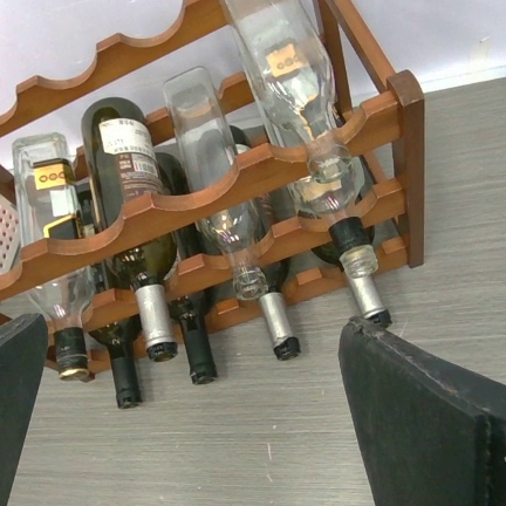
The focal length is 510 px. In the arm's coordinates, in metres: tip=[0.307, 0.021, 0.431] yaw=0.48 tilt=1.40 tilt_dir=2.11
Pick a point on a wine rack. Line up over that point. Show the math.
Wine rack: pixel (385, 121)
Going straight down, the gripper lands at: (346, 481)
Error right in the picture ≈ 0.085 m
Error up in the picture ≈ 0.204 m
Picture right, in the arm's axes = (cos(yaw), sin(yaw)) = (cos(0.48), sin(0.48)) = (0.887, 0.462)
Picture up, in the arm's axes = (-sin(yaw), cos(yaw)) = (-0.462, 0.887)
Move = error right · picture right + error up · picture up = 0.085 · (0.887, 0.462) + 0.204 · (-0.462, 0.887) = (-0.019, 0.220) m
New position = tip + move = (0.307, 0.021) + (-0.019, 0.220) = (0.288, 0.241) m
Length of the move = √((-0.019)² + 0.220²) = 0.221 m
Lined up before the move (within 0.02 m)? 0.221 ≥ 0.02, so no
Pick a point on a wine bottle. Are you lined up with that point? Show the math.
Wine bottle: pixel (123, 169)
Going straight down, the gripper lands at: (346, 481)
Error right in the picture ≈ -0.156 m
Error up in the picture ≈ 0.275 m
Picture right, in the arm's axes = (cos(yaw), sin(yaw)) = (cos(0.48), sin(0.48)) = (0.887, 0.462)
Picture up, in the arm's axes = (-sin(yaw), cos(yaw)) = (-0.462, 0.887)
Move = error right · picture right + error up · picture up = -0.156 · (0.887, 0.462) + 0.275 · (-0.462, 0.887) = (-0.265, 0.172) m
New position = tip + move = (0.307, 0.021) + (-0.265, 0.172) = (0.042, 0.193) m
Length of the move = √((-0.265)² + 0.172²) = 0.316 m
Lined up (within 0.02 m)? 0.316 ≥ 0.02, so no
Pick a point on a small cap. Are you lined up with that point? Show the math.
Small cap: pixel (289, 349)
Going straight down, the gripper lands at: (346, 481)
Error right in the picture ≈ -0.036 m
Error up in the picture ≈ 0.124 m
Picture right, in the arm's axes = (cos(yaw), sin(yaw)) = (cos(0.48), sin(0.48)) = (0.887, 0.462)
Picture up, in the arm's axes = (-sin(yaw), cos(yaw)) = (-0.462, 0.887)
Move = error right · picture right + error up · picture up = -0.036 · (0.887, 0.462) + 0.124 · (-0.462, 0.887) = (-0.089, 0.093) m
New position = tip + move = (0.307, 0.021) + (-0.089, 0.093) = (0.218, 0.114) m
Length of the move = √((-0.089)² + 0.093²) = 0.129 m
Lined up (within 0.02 m)? 0.129 ≥ 0.02, so no
